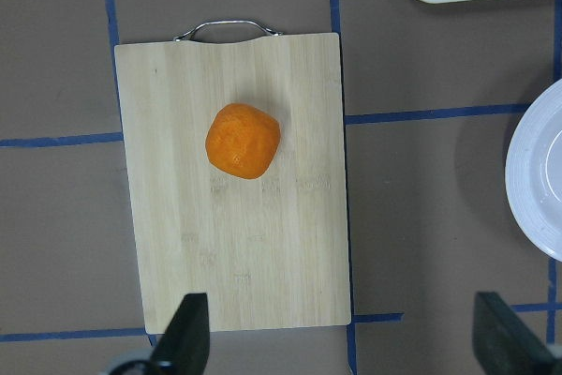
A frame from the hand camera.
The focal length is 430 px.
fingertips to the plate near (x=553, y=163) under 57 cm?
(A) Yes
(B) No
A

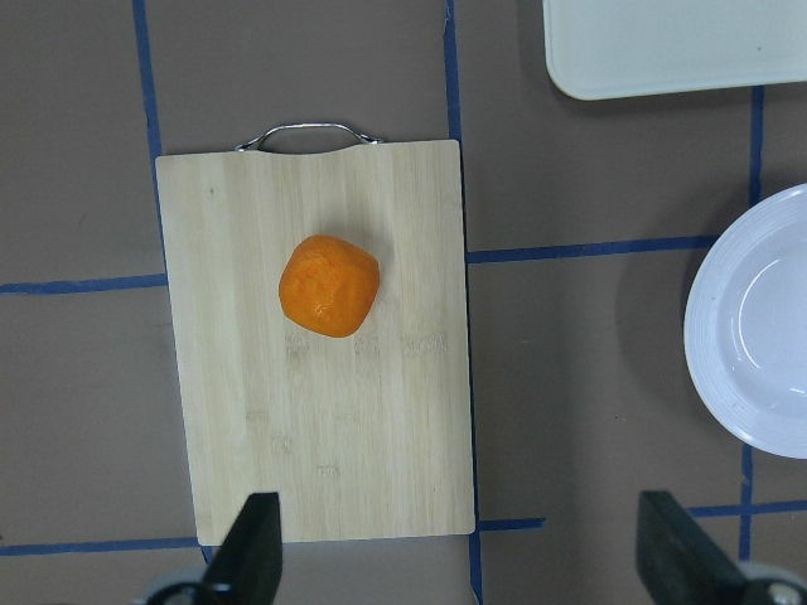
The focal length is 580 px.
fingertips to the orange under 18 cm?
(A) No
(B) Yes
A

